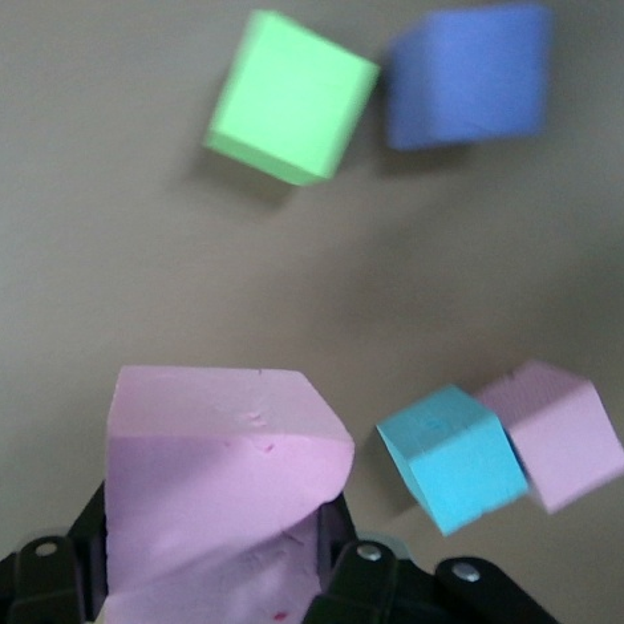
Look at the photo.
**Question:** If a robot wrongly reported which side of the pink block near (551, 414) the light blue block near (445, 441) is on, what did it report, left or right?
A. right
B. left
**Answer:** A

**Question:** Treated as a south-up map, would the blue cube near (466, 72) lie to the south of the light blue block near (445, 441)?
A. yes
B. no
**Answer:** A

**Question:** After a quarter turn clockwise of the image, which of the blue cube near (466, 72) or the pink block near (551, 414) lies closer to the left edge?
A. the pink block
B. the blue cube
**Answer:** A

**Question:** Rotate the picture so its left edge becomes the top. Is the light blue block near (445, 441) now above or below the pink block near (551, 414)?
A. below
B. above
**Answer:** B

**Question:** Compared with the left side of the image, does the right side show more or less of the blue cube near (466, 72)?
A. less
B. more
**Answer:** B

